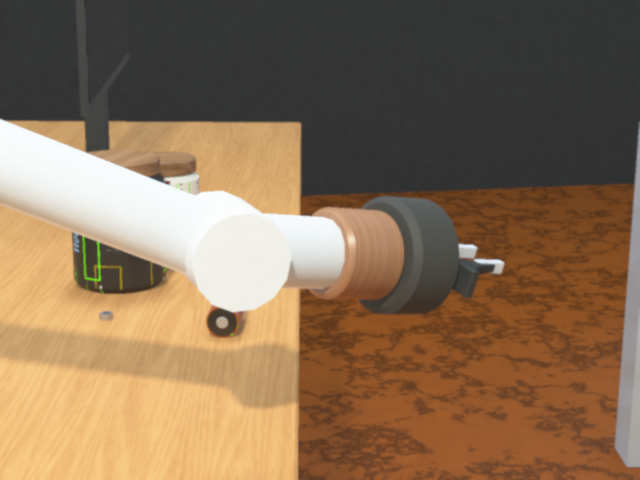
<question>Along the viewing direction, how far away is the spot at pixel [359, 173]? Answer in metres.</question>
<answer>4.76</answer>
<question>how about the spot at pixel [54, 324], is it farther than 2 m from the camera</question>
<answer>No.</answer>
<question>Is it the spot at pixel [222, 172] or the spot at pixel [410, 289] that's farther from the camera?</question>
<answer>spot at pixel [222, 172]</answer>
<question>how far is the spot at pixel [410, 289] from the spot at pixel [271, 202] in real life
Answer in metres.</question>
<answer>0.67</answer>
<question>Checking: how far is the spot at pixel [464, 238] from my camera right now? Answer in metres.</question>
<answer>4.07</answer>
